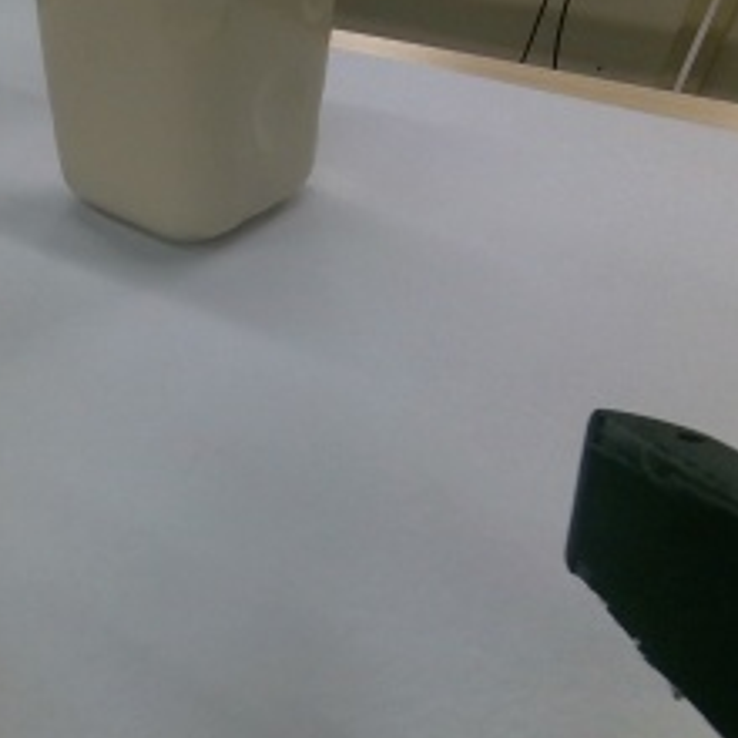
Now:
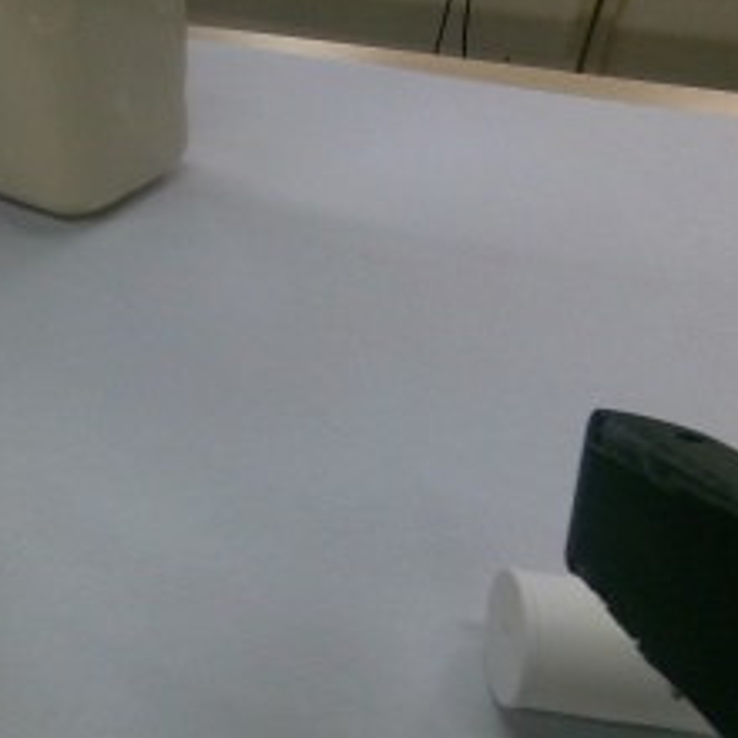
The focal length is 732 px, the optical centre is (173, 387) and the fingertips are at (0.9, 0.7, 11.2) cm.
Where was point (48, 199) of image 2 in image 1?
[160, 222]
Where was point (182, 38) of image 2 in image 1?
[325, 51]
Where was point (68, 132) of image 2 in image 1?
[195, 152]
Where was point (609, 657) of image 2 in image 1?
out of view
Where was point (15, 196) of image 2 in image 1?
[123, 215]
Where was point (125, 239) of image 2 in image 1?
[240, 268]
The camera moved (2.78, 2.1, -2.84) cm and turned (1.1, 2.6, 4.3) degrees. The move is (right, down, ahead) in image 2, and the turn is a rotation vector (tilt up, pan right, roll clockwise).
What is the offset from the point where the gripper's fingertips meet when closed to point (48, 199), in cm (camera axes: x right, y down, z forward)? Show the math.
In image 1: (160, 222)
Lens distortion: small
Corrected for the turn = (160, 222) rotated by (-1.1, -2.6, -4.3) degrees = (115, 239)
Shift in x = 115 - 48 = 67 px
Pixels from centre = 115 - 173 = -58 px
Depth = (focal length * move right - pixels from centre * move ahead) / shift = (732 * 2.78 - (-58) * (-2.84)) / 67 = (2034.96 - 164.72) / 67 = 1870.24 / 67 = 27.9 cm
Right of the camera = (x - centre x) * depth / focal length = (48 - 173) * 27.9 / 732 = -4.8 cm
Down from the camera = (y - centre y) * depth / focal length = (199 - 387) * 27.9 / 732 = -7.2 cm
From the fingertips = (right, down, depth) - fingertips = (-4.8, -7.2, 27.9) - (0.9, 0.7, 11.2) = (-5.7, -7.9, 16.7) cm
Would the fingertips close on that exact spot? no
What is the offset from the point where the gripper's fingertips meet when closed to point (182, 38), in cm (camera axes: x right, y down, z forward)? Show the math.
In image 1: (325, 51)
Lens distortion: small
Corrected for the turn = (325, 51) rotated by (-1.1, -2.6, -4.3) degrees = (265, 61)
Shift in x = 265 - 182 = 83 px
Pixels from centre = 265 - 173 = 92 px
Depth = (focal length * move right - pixels from centre * move ahead) / shift = (732 * 2.78 - 92 * (-2.84)) / 83 = (2034.96 - (-261.28)) / 83 = 2296.24 / 83 = 27.7 cm
Right of the camera ≈ 0.4 cm
Down from the camera ≈ -13.3 cm
From the fingertips = (right, down, depth) - fingertips = (0.4, -13.3, 27.7) - (0.9, 0.7, 11.2) = (-0.5, -14.0, 16.5) cm
Would the fingertips close on that exact spot? no
